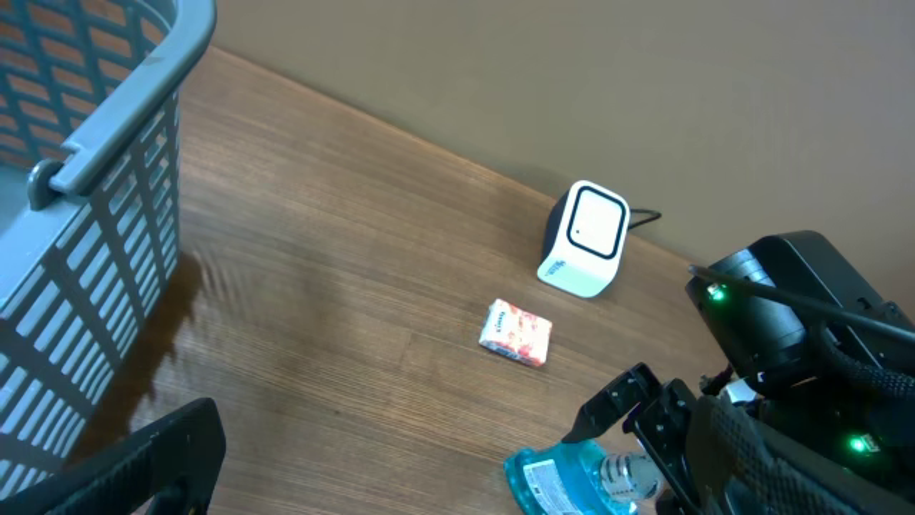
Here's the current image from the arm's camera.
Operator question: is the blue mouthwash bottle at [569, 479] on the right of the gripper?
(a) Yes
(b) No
(a) Yes
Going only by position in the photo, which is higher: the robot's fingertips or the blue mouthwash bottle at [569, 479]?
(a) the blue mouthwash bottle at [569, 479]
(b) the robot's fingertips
(b) the robot's fingertips
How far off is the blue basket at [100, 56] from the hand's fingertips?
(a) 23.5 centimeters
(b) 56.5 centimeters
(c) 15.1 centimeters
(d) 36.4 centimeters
(d) 36.4 centimeters
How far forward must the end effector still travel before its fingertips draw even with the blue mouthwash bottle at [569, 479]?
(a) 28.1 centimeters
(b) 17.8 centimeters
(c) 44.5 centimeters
(b) 17.8 centimeters
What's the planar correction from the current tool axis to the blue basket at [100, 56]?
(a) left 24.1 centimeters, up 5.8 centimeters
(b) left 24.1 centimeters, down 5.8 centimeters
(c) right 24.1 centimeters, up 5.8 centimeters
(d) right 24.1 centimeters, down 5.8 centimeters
(a) left 24.1 centimeters, up 5.8 centimeters
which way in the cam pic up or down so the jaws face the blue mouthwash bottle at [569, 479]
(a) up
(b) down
(b) down
